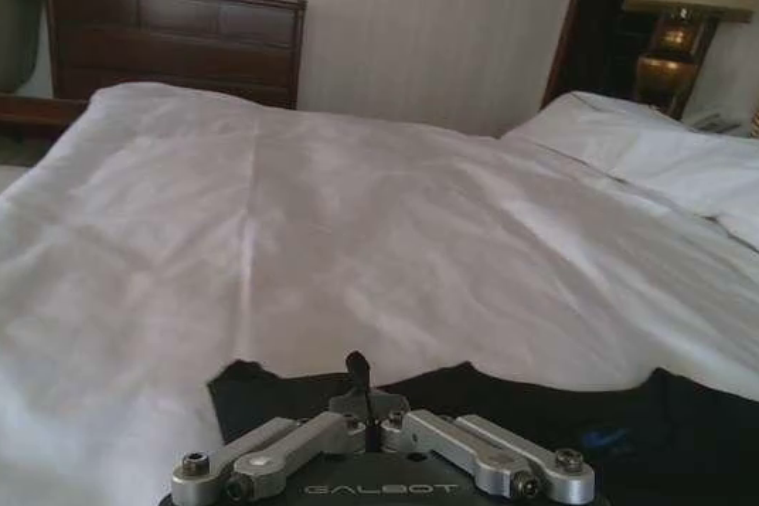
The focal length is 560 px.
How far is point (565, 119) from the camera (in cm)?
133.7
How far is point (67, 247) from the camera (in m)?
0.532
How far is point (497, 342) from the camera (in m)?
0.468
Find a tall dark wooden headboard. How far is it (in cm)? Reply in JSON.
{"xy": [122, 27], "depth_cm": 252.6}
